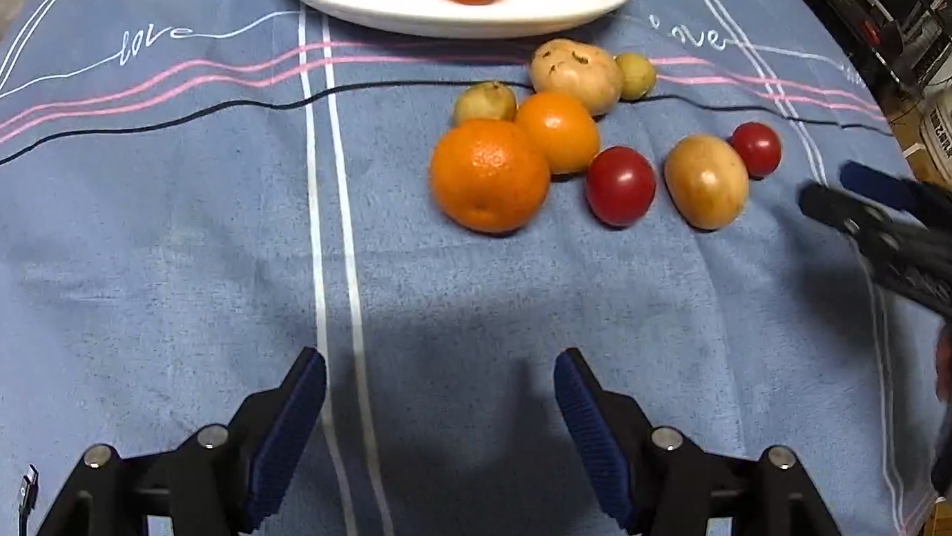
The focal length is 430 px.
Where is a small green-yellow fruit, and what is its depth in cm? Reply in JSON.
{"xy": [636, 75], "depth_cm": 19.2}
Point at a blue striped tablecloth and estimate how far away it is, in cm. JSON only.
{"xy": [163, 234], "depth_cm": 15.9}
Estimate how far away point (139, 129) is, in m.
0.181
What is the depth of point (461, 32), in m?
0.185
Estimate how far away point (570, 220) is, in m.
0.175
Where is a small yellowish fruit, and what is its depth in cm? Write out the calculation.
Position in the image: (484, 103)
Endpoints: (454, 105), (516, 99)
Apparent size = √((516 - 454)² + (105 - 99)²) = 62 px
Physical size ≈ 2.7 cm
Distance from the camera = focal length × physical size / apparent size = 430 × 2.7 / 62 = 18.7 cm
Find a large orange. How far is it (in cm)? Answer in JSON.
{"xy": [489, 175], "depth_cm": 14.1}
